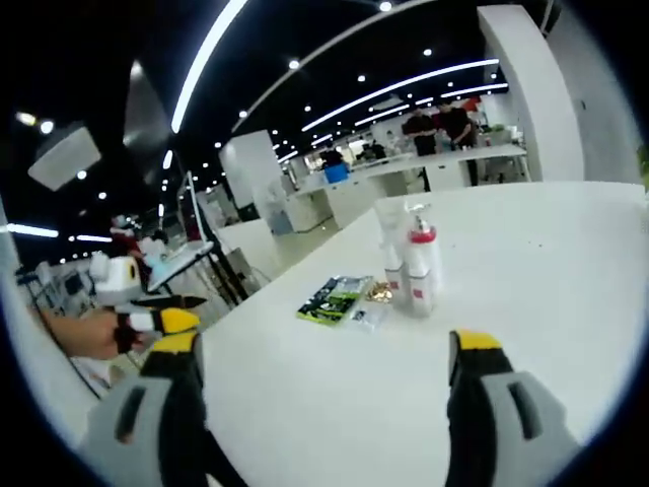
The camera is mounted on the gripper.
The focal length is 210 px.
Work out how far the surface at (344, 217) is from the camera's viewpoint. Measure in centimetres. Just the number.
313.8
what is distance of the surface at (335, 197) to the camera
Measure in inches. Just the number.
120.5
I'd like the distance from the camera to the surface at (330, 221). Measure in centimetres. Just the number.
399.8
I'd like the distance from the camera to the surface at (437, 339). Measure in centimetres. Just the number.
24.9
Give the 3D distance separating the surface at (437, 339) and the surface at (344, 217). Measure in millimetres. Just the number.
2932
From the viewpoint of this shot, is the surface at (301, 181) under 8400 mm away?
Yes.
